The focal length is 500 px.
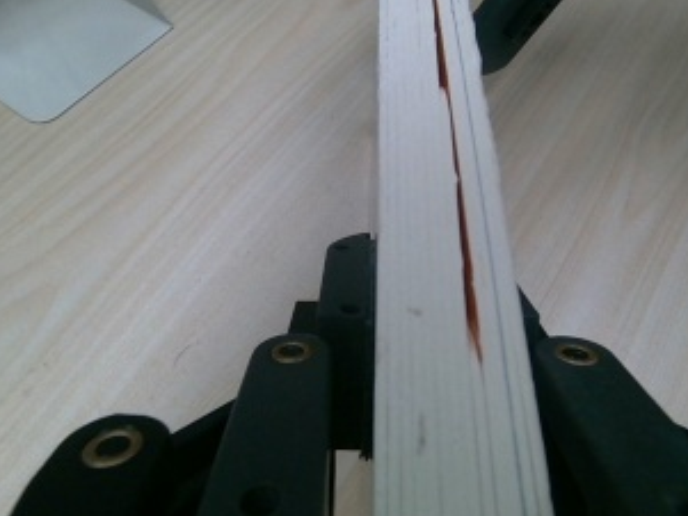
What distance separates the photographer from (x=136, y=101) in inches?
9.44

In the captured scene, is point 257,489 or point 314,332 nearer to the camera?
point 257,489

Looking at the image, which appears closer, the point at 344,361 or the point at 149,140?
the point at 344,361

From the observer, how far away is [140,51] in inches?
9.99

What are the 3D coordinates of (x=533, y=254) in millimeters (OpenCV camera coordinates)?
(79, -1, 202)

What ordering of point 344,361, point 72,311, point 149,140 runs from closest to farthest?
point 344,361
point 72,311
point 149,140

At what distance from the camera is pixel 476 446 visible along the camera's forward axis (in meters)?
0.06

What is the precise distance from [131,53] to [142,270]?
12.4cm

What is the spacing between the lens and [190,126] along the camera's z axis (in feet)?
0.76

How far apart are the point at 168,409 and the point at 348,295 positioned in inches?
4.54

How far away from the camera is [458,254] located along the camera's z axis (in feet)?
0.27

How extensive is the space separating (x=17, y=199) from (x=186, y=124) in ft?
0.25

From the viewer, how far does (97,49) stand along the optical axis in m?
0.25

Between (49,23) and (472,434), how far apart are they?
29.9 cm

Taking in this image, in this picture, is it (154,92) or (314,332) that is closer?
(314,332)

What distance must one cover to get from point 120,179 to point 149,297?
2.37 inches

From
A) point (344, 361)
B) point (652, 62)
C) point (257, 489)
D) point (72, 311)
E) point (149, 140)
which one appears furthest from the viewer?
point (652, 62)

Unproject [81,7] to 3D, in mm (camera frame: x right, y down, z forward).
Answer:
(-140, -133, 268)

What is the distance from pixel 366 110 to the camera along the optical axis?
237 mm

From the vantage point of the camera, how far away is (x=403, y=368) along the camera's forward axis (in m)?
0.07

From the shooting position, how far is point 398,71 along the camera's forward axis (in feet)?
0.38

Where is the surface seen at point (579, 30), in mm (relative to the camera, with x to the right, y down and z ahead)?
(128, -124, 261)
